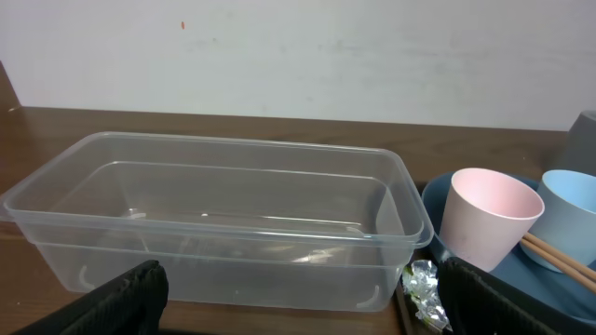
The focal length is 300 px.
[request] Test item: indicate whether the blue cup near (563, 227) is located left or right of the gripper.
[reply] Right.
[request] How far ahead of your fingertips is the blue cup near (563, 227), counting only the way the gripper faces? Report lengths in centimetres.
[reply] 15.1 centimetres.
